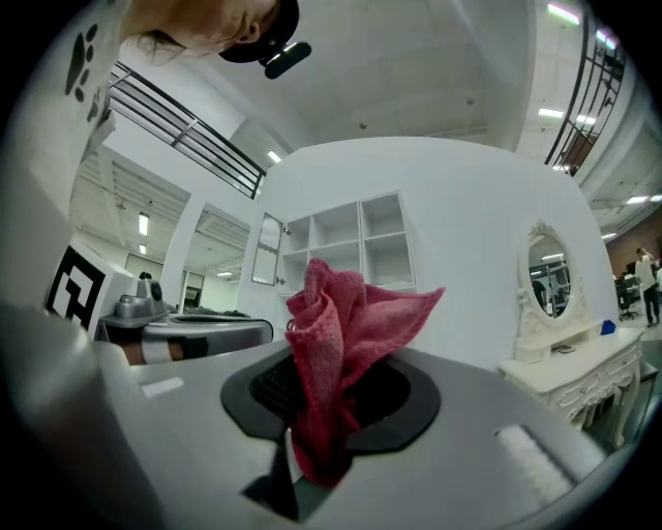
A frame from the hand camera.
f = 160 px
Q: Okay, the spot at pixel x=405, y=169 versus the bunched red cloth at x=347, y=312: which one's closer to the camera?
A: The bunched red cloth at x=347, y=312 is closest.
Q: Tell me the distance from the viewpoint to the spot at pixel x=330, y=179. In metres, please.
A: It's 1.63 m away.
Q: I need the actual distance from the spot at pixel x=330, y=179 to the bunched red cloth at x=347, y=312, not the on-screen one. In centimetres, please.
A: Estimated: 181 cm.
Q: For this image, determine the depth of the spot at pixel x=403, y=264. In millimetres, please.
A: The spot at pixel x=403, y=264 sits about 1009 mm away.
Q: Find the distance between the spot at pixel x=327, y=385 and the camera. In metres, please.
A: Roughly 0.07 m from the viewpoint.
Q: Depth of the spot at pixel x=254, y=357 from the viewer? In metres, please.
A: 0.07 m.
